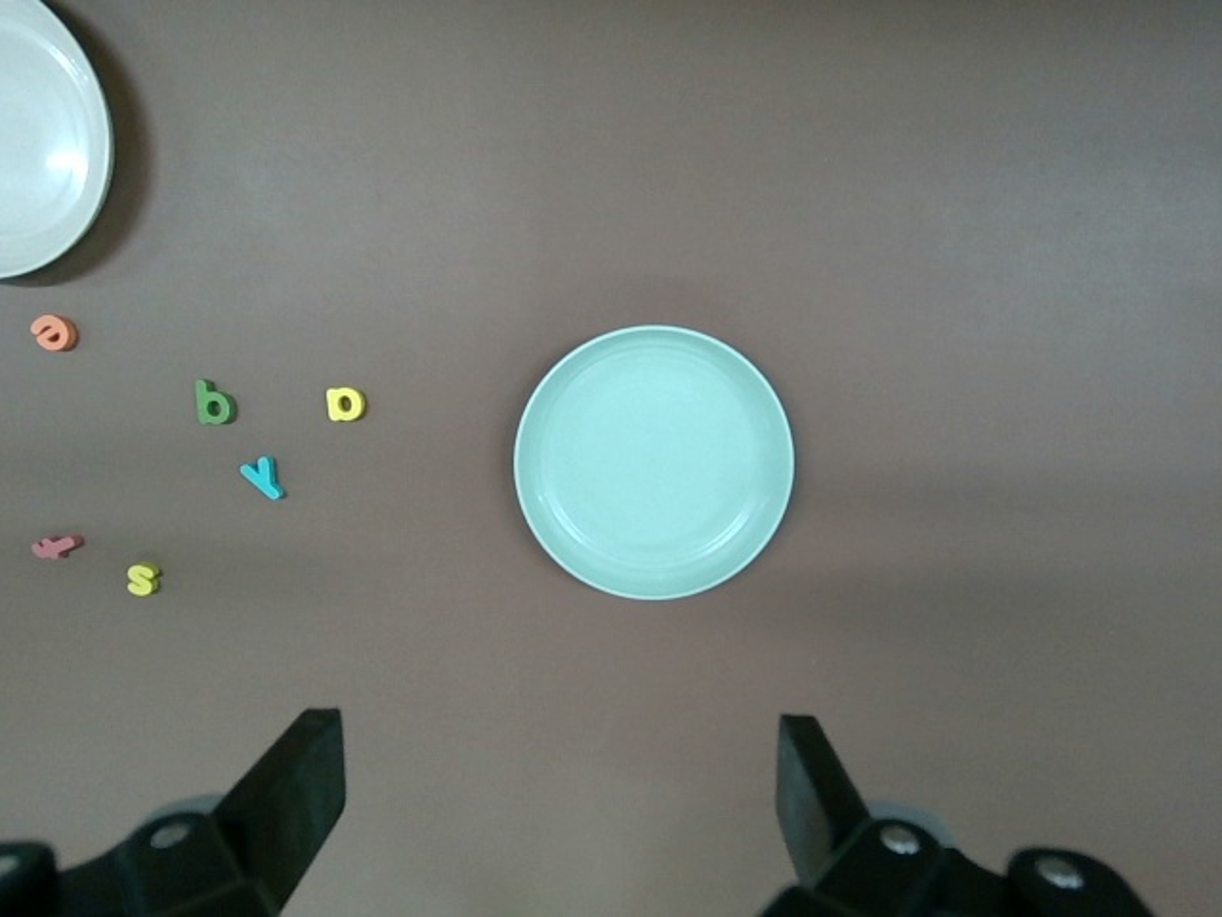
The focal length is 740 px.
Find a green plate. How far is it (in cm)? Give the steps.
Pixel: (655, 444)
Endpoints: (514, 463), (793, 463)
Size in pixels = 793 - 514 = 279 px
Actual size ≈ 19.8 cm
Distance = focal length * actual size / size in pixels = 740 * 19.8 / 279 = 52.5 cm
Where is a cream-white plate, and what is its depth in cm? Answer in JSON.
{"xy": [58, 142], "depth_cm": 50.7}
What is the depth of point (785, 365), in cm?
53.4
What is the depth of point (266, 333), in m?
0.538
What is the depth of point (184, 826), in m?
0.108
